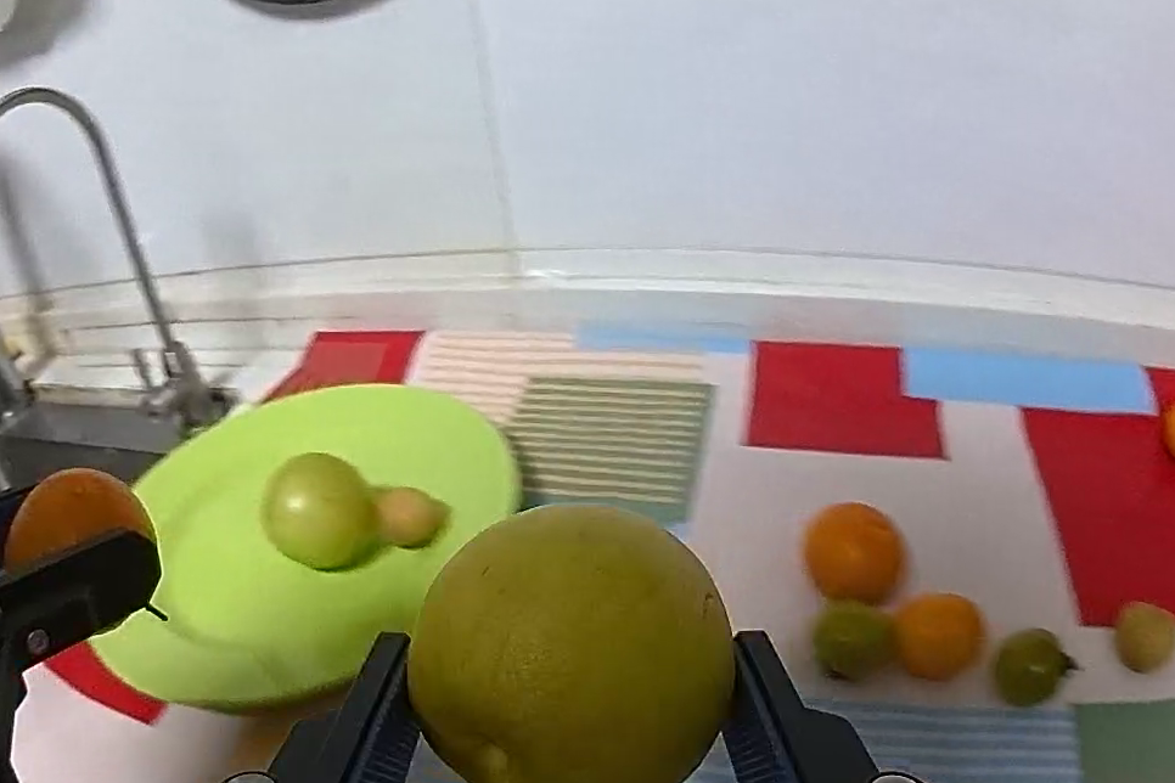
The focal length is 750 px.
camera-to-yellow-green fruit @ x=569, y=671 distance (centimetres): 9.1
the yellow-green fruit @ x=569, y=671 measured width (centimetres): 4.5
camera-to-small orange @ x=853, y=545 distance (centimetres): 25.9
